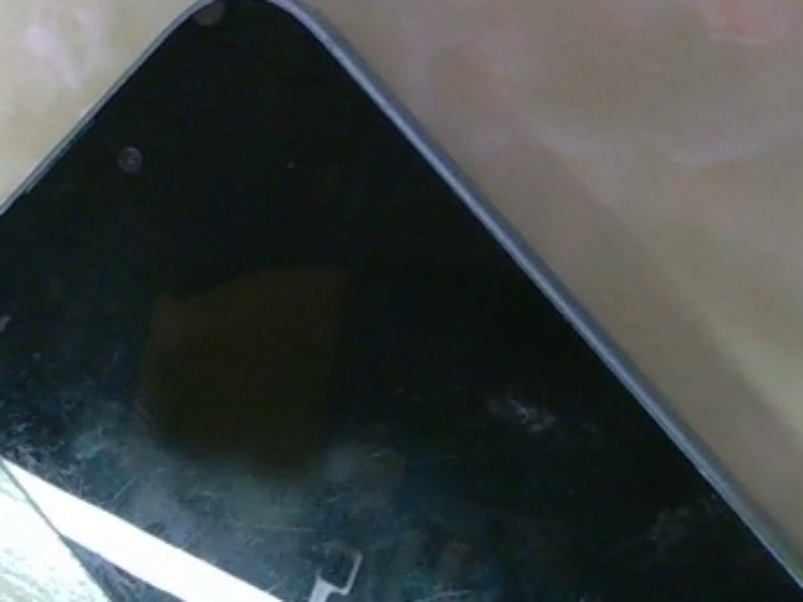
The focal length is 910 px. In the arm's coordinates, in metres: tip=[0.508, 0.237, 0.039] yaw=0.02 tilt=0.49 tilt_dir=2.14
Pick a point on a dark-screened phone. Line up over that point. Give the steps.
Dark-screened phone: pixel (392, 482)
Spot straight below the gripper: (421, 487)
Error right in the picture ≈ -0.003 m
Error up in the picture ≈ 0.000 m
Picture right, in the arm's axes = (cos(yaw), sin(yaw)) = (cos(0.02), sin(0.02)) = (1.000, 0.020)
Picture up, in the arm's axes = (-sin(yaw), cos(yaw)) = (-0.020, 1.000)
Move = error right × picture right + error up × picture up = -0.003 × (1.000, 0.020) + 0.000 × (-0.020, 1.000) = (-0.003, 0.000) m
Goal = tip + move = (0.508, 0.237) + (-0.003, 0.000) = (0.505, 0.237) m
Length of the move = √((-0.003)² + 0.000²) = 0.003 m
Lined up before the move (within 0.02 m)? 0.003 < 0.02, so yes
